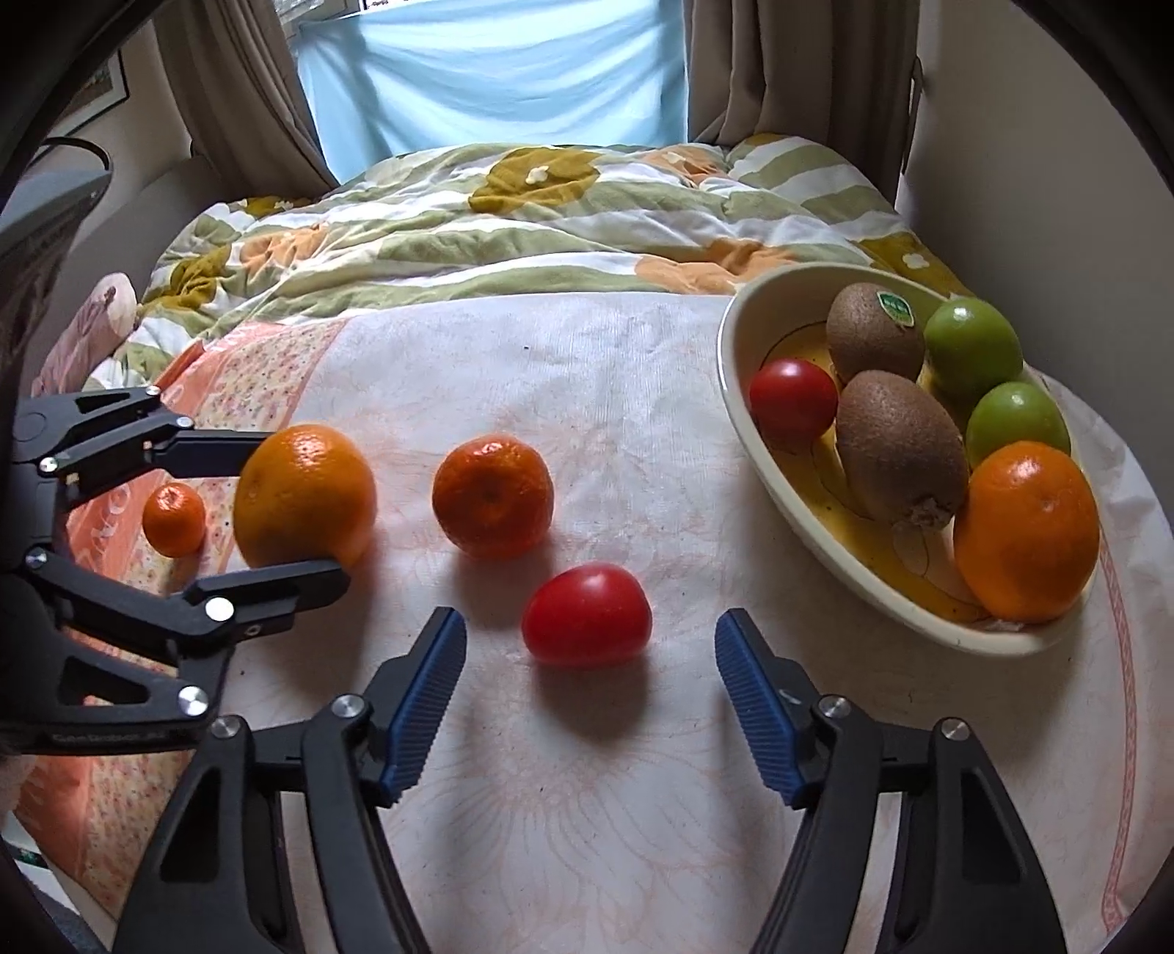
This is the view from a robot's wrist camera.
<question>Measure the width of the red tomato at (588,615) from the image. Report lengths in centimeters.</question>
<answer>3 cm</answer>
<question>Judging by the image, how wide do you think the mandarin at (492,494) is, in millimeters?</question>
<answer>37 mm</answer>
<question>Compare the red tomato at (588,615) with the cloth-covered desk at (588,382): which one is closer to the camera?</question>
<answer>the red tomato</answer>
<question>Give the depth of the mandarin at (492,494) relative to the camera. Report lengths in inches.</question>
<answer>5 in</answer>
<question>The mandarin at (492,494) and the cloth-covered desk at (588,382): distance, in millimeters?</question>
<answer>81 mm</answer>
